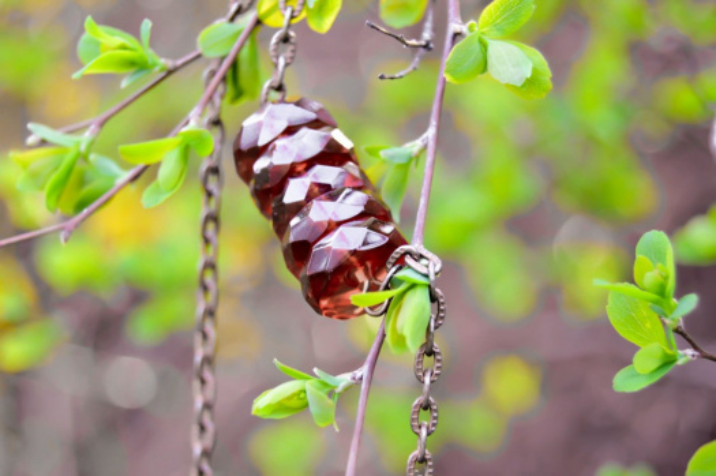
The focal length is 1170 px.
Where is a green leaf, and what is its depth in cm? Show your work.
Position in the image: (113, 63)
Opposite edges: (72, 75), (146, 57)
Size in the image = √((146 - 72)² + (75 - 57)²) = 76 px
Real size ≈ 1.7 cm
Distance from the camera = focal length · real size / size in the image = 1170 · 1.7 / 76 = 26.2 cm
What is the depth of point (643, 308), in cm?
23.7
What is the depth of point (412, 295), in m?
0.219
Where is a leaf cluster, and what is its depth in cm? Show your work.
Position in the image: (648, 314)
Opposite edges: (643, 388), (653, 231)
Size in the image = √((653 - 643)² + (388 - 231)²) = 157 px
Real size ≈ 3.2 cm
Distance from the camera = focal length · real size / size in the image = 1170 · 3.2 / 157 = 23.8 cm
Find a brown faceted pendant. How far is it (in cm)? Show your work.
Position in the image: (315, 202)
Opposite edges: (269, 104), (359, 314)
Size in the image = √((359 - 269)² + (314 - 104)²) = 228 px
Real size ≈ 4.8 cm
Distance from the camera = focal length · real size / size in the image = 1170 · 4.8 / 228 = 24.6 cm
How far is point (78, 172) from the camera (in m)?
0.286
